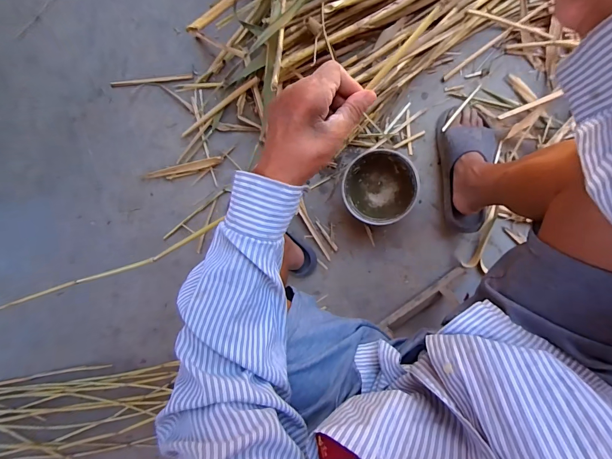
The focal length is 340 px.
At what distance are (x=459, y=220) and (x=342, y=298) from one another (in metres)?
0.339

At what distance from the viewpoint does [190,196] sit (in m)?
0.916

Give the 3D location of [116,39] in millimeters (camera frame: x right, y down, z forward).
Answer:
(-494, -496, 890)

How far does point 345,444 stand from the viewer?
0.881 feet

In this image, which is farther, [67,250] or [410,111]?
[67,250]

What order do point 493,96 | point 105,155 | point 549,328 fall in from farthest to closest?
point 105,155
point 493,96
point 549,328

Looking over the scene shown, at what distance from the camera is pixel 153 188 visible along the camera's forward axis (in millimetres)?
919

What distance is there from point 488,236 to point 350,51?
0.526 metres

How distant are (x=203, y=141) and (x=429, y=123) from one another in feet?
1.803

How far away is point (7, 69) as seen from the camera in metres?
1.012

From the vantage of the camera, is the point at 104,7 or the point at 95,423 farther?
the point at 95,423

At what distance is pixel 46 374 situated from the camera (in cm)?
105.4

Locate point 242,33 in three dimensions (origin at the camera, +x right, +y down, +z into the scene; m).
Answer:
(-0.146, -0.451, 0.784)

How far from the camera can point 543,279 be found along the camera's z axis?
386mm

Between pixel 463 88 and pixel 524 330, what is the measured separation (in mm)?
564

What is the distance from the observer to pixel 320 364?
44.5cm

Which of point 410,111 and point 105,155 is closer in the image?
point 410,111

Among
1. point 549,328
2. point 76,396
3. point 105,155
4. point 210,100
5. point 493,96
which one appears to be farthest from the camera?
point 76,396

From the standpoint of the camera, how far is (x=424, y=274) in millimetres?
808

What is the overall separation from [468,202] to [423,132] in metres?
0.201

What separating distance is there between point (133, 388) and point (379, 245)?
2.778 ft

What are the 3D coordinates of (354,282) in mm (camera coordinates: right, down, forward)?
(122, 134, 859)

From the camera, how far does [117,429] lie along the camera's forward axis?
1042 millimetres
